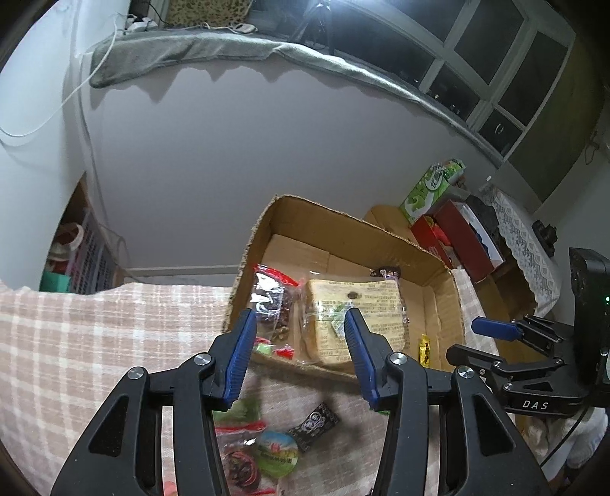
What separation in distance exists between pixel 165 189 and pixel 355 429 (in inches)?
26.52

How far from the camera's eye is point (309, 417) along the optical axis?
181 millimetres

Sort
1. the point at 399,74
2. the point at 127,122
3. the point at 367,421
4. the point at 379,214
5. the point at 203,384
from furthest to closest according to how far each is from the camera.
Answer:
1. the point at 399,74
2. the point at 379,214
3. the point at 127,122
4. the point at 367,421
5. the point at 203,384

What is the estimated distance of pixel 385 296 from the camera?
230 millimetres

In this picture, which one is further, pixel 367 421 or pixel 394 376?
pixel 367 421

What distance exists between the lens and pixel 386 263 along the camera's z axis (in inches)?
11.99

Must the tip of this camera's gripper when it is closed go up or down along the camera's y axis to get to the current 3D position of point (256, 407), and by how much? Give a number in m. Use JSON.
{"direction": "down", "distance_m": 0.105}

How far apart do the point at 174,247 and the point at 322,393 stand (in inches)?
29.61

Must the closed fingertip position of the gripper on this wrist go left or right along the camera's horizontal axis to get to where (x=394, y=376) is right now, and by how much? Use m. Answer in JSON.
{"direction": "right", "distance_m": 0.033}

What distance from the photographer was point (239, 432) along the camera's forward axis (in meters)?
0.150

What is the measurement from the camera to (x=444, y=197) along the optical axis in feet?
2.403

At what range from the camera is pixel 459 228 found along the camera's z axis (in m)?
0.698

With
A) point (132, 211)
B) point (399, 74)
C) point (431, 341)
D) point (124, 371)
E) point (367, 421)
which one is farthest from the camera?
point (399, 74)

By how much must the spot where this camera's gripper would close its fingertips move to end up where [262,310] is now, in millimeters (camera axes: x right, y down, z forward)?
(-34, 17, 76)

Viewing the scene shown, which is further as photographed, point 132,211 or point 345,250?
point 132,211

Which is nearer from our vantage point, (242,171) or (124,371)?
(124,371)

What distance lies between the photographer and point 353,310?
0.375ft

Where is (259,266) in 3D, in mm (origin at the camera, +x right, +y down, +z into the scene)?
(-42, 13, 237)

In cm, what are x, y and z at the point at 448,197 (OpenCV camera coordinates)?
(55.1, -21.0, 73.4)

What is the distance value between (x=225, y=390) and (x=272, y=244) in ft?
0.738

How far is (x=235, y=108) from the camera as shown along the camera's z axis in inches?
17.29

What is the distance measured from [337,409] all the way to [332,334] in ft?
0.280

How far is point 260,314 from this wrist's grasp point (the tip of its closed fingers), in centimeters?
8.5

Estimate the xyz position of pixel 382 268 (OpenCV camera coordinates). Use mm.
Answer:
(110, 20, 302)

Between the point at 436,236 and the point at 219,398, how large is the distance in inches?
34.03

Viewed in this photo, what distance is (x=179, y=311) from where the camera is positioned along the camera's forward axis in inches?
8.12

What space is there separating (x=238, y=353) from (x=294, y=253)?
0.206 metres
